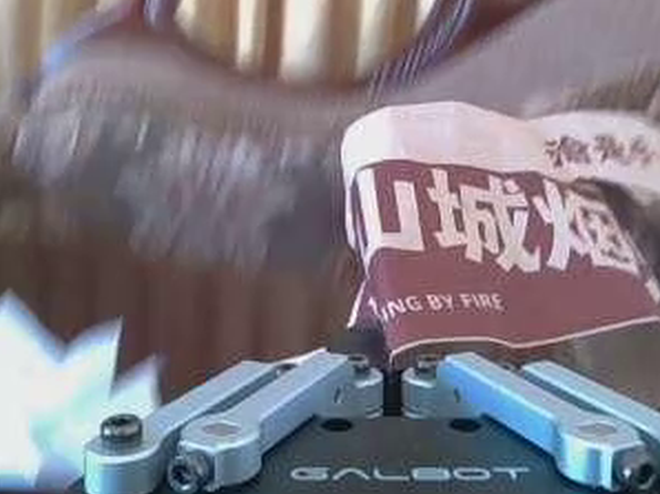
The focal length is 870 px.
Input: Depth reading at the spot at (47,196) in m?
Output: 1.56 m from the camera.
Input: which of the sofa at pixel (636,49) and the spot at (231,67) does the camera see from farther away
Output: The spot at (231,67), it's more distant.
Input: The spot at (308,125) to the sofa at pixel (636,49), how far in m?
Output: That's roughly 0.60 m.
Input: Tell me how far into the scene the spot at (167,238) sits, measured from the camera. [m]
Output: About 1.54 m.
